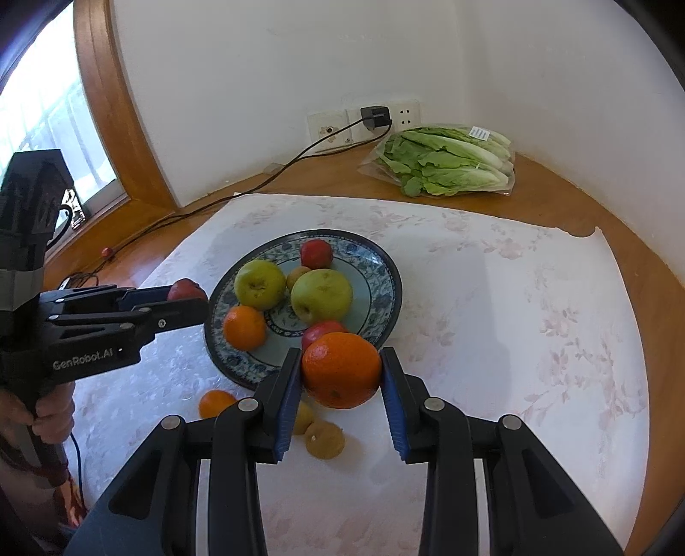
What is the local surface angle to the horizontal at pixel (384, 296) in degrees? approximately 30°
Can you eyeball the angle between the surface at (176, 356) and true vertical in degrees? approximately 90°
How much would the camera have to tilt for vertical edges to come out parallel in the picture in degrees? approximately 44°
